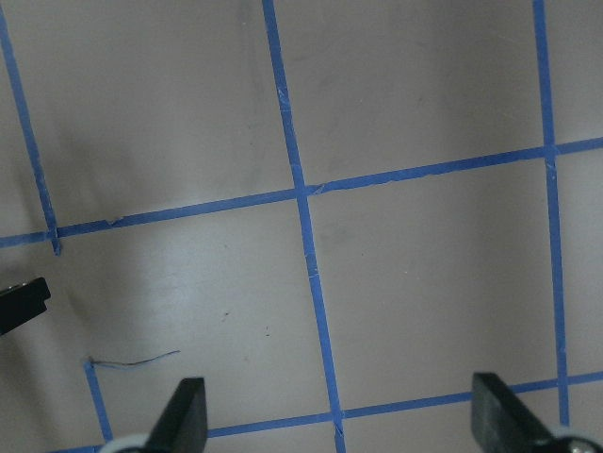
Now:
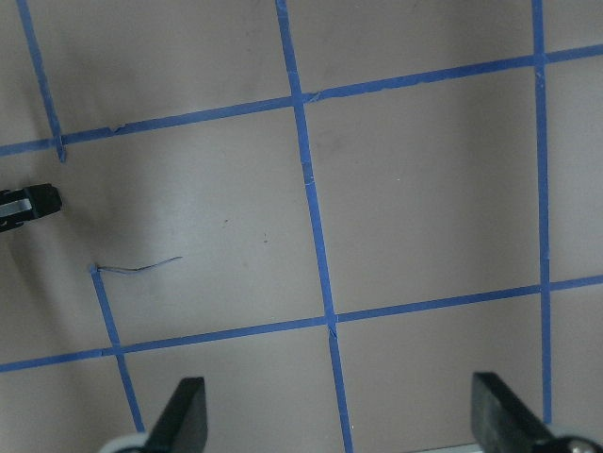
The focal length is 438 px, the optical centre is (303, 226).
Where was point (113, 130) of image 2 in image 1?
[110, 223]
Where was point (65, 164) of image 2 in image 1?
[60, 257]
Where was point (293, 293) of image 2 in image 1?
[297, 389]
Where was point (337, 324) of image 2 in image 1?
[344, 420]
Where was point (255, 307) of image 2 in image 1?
[257, 403]
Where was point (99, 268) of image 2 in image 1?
[93, 363]
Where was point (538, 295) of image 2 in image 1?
[555, 390]
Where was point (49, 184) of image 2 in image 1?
[42, 278]
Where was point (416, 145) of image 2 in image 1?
[425, 237]
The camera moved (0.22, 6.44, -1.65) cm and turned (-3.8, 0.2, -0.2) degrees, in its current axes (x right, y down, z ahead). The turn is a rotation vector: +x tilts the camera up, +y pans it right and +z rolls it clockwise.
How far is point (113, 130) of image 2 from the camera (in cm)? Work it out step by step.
In image 1: (110, 223)
Lens distortion: small
With the camera's turn undone = (110, 223) rotated by (3.8, -0.2, 0.2) degrees = (108, 193)
Shift in y = 193 − 130 = 63 px
Pixels from centre = 193 − 226 = -33 px
Depth = (focal length × move down − pixels from centre × move ahead) / shift = (438 × 6.44 − (-33) × (-1.65)) / 63 = (2820.72 − 54.45) / 63 = 2766.27 / 63 = 43.9 cm
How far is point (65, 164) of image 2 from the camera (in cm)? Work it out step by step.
In image 1: (60, 257)
Lens distortion: small
With the camera's turn undone = (60, 257) rotated by (3.8, -0.2, 0.2) degrees = (59, 227)
Shift in y = 227 − 164 = 63 px
Pixels from centre = 227 − 226 = 1 px
Depth = (focal length × move down − pixels from centre × move ahead) / shift = (438 × 6.44 − 1 × (-1.65)) / 63 = (2820.72 − (-1.65)) / 63 = 2822.37 / 63 = 44.8 cm
